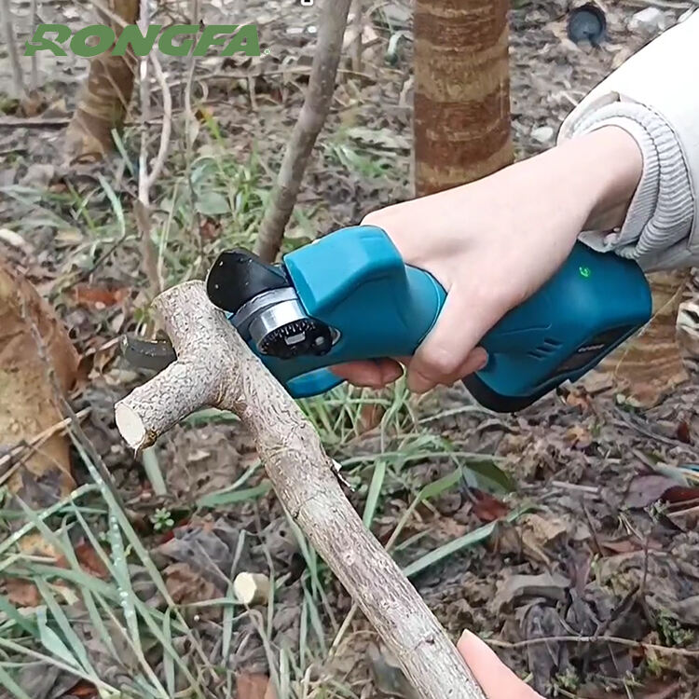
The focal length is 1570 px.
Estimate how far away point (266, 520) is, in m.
1.35
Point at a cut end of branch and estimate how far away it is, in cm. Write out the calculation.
Location: (130, 426)
Opposite edges: (117, 403), (142, 447)
Size in pixels = √((142 - 117)² + (447 - 403)²) = 51 px
True size ≈ 2.6 cm
Distance = focal length · true size / size in pixels = 1570 · 2.6 / 51 = 80.0 cm
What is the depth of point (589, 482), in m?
1.36
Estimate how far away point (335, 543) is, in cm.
83.4
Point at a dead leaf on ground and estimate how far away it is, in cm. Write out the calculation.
Location: (531, 588)
Opposite edges: (495, 595), (569, 582)
Size in pixels = √((569 - 495)² + (595 - 582)²) = 75 px
True size ≈ 6.0 cm
Distance = focal length · true size / size in pixels = 1570 · 6.0 / 75 = 125.6 cm
